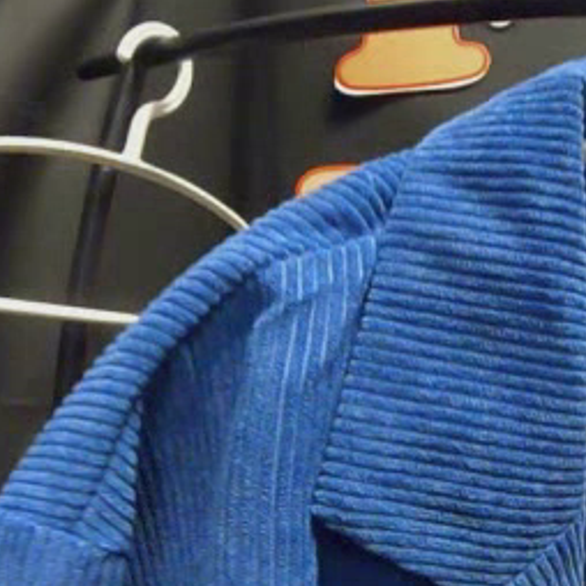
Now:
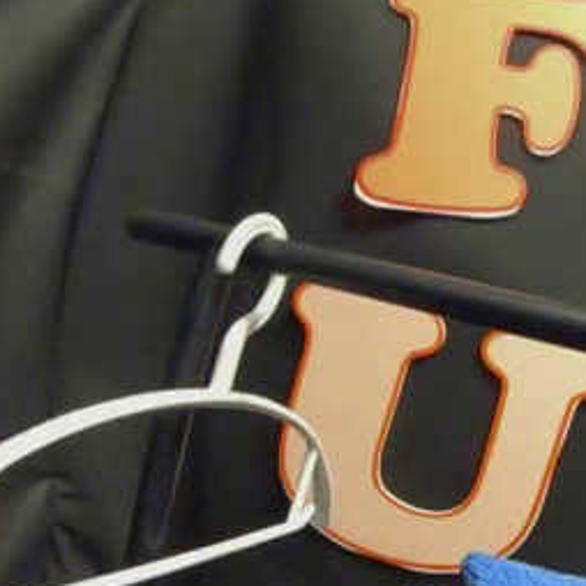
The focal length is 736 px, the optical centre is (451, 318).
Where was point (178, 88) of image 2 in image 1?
hidden
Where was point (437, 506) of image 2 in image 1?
hidden
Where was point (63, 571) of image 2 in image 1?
hidden
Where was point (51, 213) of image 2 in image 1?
hidden
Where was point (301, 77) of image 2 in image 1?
[284, 7]
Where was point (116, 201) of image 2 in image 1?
hidden
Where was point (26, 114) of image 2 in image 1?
[48, 72]
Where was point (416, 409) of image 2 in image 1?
hidden
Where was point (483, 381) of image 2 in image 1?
hidden
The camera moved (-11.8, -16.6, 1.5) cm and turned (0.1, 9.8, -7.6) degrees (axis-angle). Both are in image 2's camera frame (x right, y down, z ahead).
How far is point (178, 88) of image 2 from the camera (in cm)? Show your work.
In image 1: hidden, so can't triangulate
Depth by eye ≈ 79.1 cm
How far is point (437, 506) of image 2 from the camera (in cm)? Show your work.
In image 1: hidden, so can't triangulate
Depth by eye ≈ 72.3 cm
